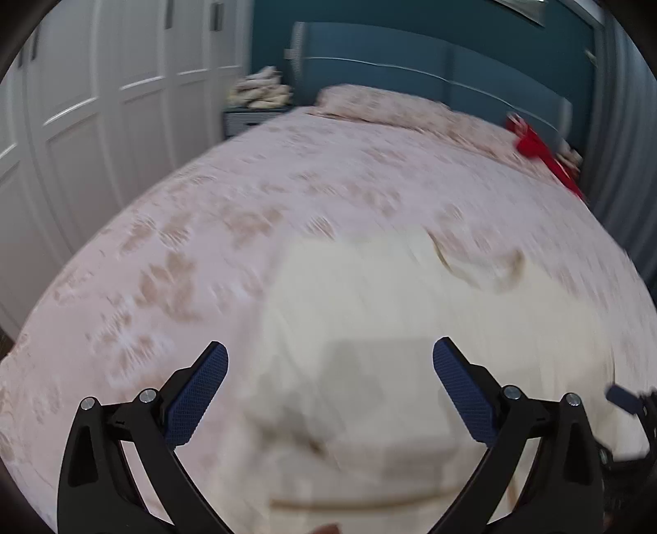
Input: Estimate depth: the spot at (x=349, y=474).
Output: about 14.1 cm
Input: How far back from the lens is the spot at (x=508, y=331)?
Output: about 24.6 cm
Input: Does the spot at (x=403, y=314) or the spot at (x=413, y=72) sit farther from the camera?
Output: the spot at (x=413, y=72)
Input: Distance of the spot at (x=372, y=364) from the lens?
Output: about 21.3 cm
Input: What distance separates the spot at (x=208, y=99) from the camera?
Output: about 119.3 cm
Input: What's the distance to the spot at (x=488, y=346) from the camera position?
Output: about 23.1 cm
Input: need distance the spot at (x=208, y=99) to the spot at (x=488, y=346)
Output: about 176.2 cm
